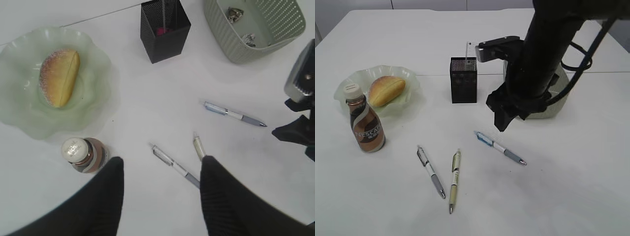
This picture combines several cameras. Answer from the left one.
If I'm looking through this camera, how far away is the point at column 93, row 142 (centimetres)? Close to 37.3 centimetres.
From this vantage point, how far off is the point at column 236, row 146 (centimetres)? I'd estimate 49.9 centimetres.
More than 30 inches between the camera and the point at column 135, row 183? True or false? False.
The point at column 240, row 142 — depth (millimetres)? That's 501 millimetres.
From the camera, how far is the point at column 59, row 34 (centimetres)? I'd say 48.0 centimetres.
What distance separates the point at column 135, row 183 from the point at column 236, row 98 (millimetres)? Approximately 277 millimetres.
